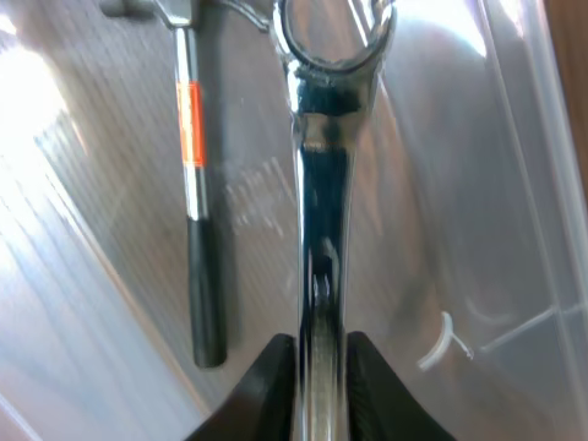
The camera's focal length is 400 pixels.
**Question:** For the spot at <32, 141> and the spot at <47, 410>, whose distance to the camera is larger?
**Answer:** spot at <47, 410>

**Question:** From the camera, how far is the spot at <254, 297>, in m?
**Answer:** 0.217

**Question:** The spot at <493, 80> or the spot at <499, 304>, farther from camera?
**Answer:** spot at <499, 304>

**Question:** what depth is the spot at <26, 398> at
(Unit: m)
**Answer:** 0.217

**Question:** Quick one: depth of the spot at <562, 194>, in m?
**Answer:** 0.223

